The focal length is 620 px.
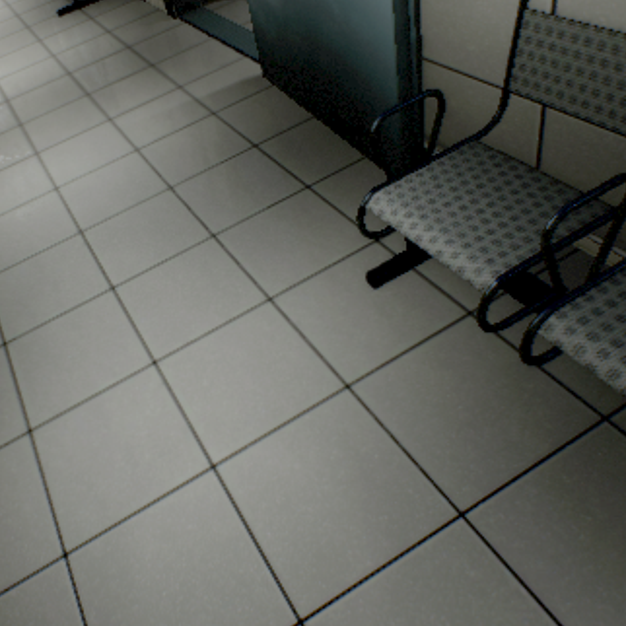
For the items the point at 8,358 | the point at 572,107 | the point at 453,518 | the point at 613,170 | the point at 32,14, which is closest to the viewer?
the point at 453,518

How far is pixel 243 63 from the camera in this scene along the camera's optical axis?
12.7 ft

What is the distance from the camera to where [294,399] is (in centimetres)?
209

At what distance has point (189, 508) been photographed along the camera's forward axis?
1879mm

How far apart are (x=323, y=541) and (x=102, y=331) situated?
3.90 feet

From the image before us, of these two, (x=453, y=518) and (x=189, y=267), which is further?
(x=189, y=267)

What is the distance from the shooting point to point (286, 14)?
291 centimetres

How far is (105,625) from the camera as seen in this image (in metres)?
1.68

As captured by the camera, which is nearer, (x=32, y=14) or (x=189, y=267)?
(x=189, y=267)

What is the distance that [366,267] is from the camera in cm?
246

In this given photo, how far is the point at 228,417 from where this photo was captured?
208cm

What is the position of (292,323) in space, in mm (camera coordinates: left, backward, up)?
(90, -2314, -32)

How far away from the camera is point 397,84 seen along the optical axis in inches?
92.8

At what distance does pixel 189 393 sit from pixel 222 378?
127 mm

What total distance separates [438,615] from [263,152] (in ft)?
7.18

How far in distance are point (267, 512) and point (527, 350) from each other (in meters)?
0.83

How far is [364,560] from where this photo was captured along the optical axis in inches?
68.6

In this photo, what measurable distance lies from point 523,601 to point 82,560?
45.5 inches

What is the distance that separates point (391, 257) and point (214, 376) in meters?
0.83

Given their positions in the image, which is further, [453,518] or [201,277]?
[201,277]

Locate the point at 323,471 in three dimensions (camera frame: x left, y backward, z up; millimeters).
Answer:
(-13, -1918, -454)

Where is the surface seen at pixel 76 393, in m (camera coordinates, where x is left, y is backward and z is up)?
(0.87, -2.21, -0.30)

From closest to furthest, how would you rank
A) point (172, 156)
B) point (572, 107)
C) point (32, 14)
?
1. point (572, 107)
2. point (172, 156)
3. point (32, 14)
